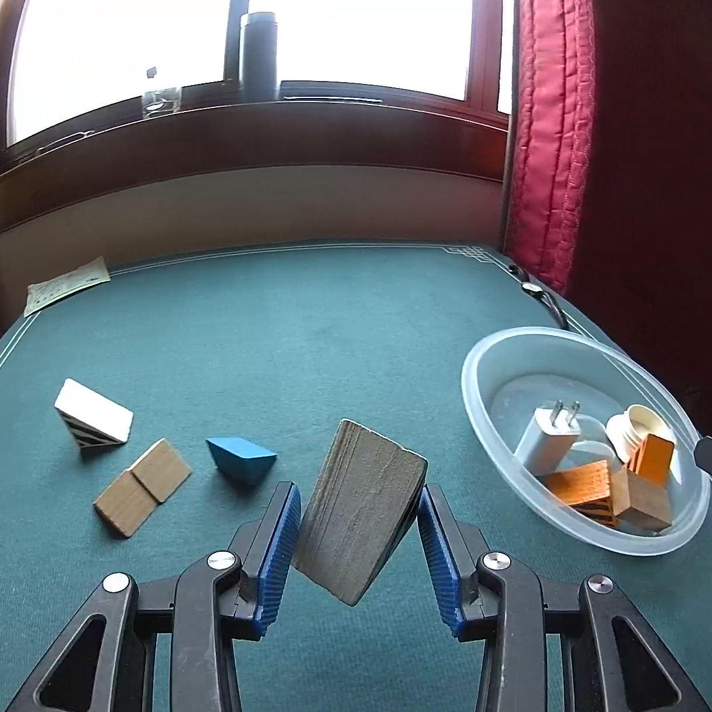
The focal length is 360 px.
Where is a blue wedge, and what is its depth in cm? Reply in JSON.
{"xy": [240, 459], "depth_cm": 18.5}
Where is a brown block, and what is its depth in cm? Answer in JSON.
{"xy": [642, 504], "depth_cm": 16.1}
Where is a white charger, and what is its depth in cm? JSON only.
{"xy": [546, 441], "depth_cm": 19.3}
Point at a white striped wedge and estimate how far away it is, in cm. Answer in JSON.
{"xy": [93, 419], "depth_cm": 19.7}
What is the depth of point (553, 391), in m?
0.284
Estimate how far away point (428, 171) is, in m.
0.532
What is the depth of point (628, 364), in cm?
27.3
